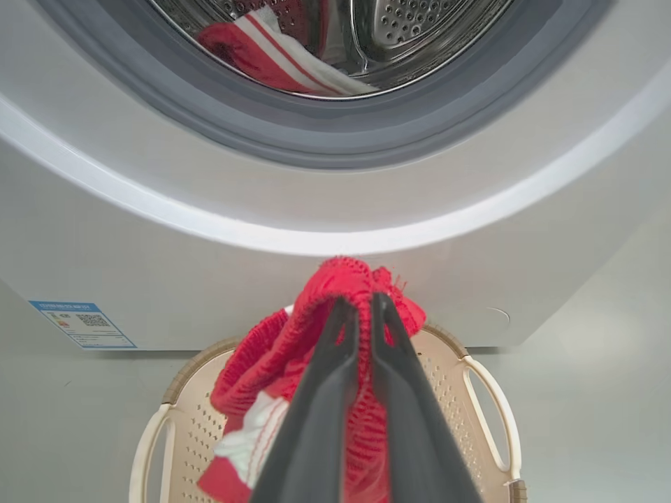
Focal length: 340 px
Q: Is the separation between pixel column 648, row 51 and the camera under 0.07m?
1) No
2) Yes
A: 1
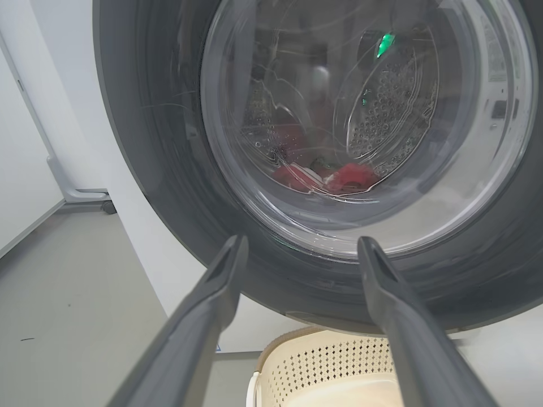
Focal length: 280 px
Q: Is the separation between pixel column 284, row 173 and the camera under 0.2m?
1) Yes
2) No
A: 2
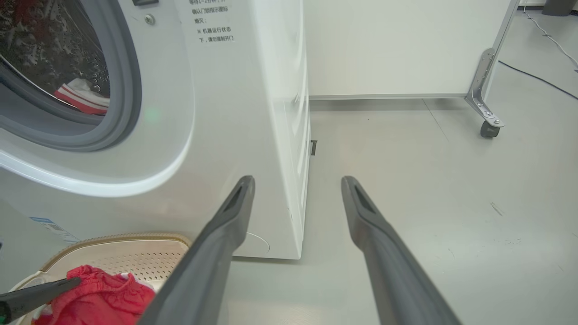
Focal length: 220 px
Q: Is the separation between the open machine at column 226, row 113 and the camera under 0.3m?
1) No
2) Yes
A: 2
